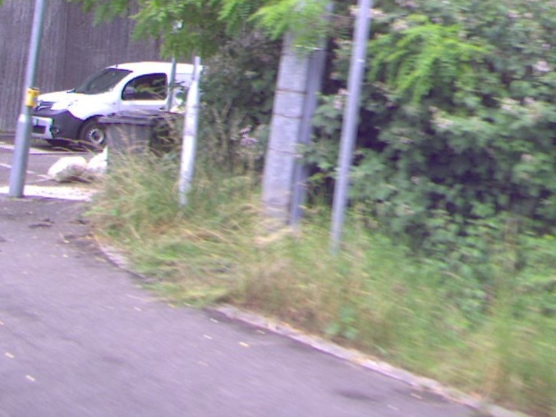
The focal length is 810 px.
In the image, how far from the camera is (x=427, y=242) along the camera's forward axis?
21.2ft

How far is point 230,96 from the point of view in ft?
28.1

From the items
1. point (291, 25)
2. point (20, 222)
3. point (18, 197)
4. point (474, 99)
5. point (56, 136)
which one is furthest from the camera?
point (56, 136)

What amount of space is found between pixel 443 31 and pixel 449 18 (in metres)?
0.37

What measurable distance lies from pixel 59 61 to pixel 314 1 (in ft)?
44.6

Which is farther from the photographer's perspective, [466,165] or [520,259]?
[466,165]

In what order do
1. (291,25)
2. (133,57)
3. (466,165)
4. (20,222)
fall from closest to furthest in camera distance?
1. (466,165)
2. (291,25)
3. (20,222)
4. (133,57)

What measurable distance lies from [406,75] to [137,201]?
2619mm

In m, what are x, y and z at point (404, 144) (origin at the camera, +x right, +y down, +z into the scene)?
(1.01, -0.49, 6.46)

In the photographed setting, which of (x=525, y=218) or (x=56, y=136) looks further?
(x=56, y=136)

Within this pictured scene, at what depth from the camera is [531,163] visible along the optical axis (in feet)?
17.8

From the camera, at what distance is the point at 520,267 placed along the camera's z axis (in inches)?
240

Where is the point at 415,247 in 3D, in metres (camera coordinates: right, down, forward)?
(1.09, 0.31, 6.40)

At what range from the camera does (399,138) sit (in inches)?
258

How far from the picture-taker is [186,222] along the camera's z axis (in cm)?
764

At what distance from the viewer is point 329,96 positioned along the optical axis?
773 centimetres

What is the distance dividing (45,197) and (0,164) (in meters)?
3.94

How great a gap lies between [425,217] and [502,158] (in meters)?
0.92

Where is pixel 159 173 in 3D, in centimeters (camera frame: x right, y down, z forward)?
(-115, -35, 868)

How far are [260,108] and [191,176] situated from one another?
116 cm

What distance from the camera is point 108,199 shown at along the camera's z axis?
8.35m

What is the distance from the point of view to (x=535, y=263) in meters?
5.45
